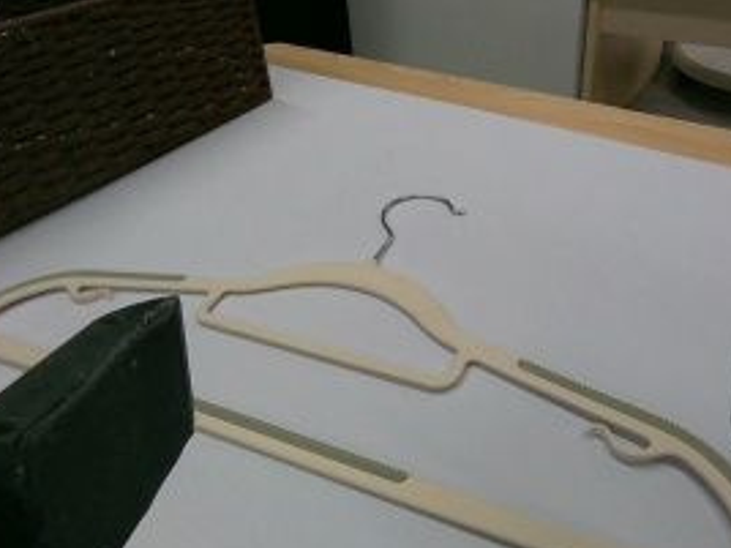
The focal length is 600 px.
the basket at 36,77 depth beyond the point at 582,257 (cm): 8.2
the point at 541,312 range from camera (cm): 29.9
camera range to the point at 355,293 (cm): 33.1
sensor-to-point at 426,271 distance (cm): 33.8
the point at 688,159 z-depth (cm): 39.0
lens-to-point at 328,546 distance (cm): 22.0
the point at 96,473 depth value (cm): 6.9
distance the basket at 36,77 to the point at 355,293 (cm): 26.6
